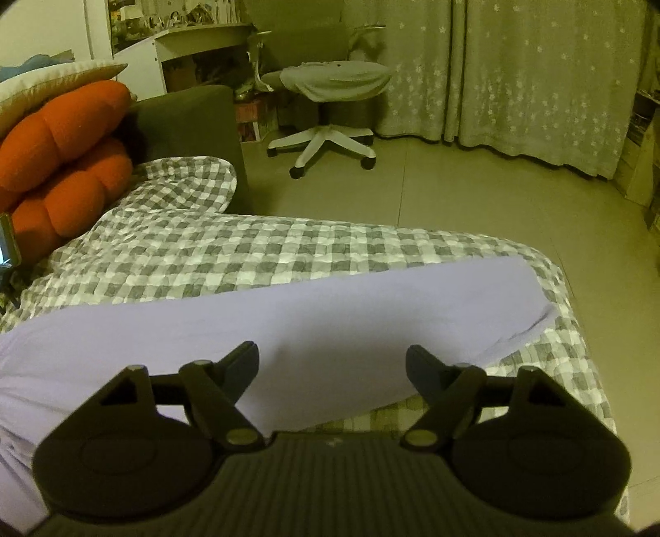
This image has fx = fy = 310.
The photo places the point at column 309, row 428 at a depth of 176 mm.
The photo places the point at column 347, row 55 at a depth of 1293 mm.
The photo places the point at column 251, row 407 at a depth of 184 mm.
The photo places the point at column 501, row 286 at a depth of 245 mm.
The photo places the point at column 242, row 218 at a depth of 374 mm.
